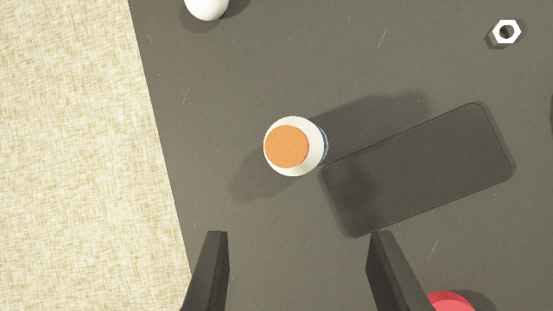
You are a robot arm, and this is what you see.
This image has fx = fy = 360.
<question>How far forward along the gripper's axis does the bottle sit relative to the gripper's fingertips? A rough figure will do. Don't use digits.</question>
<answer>Five inches</answer>
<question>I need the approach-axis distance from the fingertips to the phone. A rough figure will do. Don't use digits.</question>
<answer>Seven inches</answer>
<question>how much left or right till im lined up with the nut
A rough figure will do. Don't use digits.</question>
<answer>Right by eight inches</answer>
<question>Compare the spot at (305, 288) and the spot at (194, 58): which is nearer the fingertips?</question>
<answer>The spot at (305, 288)</answer>
